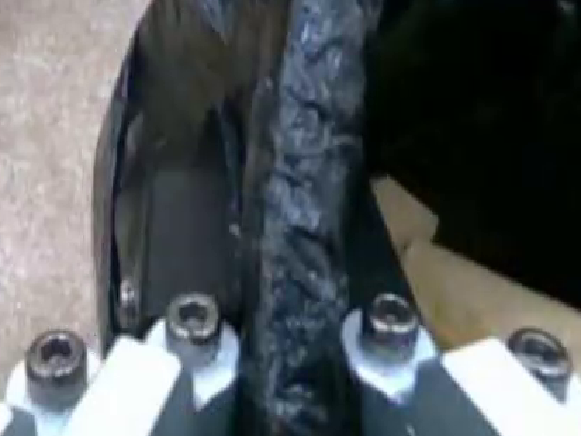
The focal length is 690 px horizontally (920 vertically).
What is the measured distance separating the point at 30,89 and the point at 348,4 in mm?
545

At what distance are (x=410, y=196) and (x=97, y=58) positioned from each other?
458 mm

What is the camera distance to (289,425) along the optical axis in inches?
3.66

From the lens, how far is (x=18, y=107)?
1.882 ft

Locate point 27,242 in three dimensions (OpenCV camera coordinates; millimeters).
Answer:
(-200, 14, 503)

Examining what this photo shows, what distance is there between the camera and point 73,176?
55.3 centimetres

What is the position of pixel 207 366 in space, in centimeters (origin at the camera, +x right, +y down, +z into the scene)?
(-1.2, 1.5, 9.5)

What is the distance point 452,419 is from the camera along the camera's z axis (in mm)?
84

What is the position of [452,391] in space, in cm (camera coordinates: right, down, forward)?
(1.8, 1.5, 8.4)

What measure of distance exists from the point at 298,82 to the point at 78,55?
1.907ft

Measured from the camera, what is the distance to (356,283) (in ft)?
0.346

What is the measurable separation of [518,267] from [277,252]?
19.2 cm

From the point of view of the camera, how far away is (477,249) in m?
0.274

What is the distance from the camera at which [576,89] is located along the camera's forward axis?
23.4 cm

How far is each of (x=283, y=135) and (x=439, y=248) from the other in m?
0.174

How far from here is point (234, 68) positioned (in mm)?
132

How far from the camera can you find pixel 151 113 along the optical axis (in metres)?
0.154
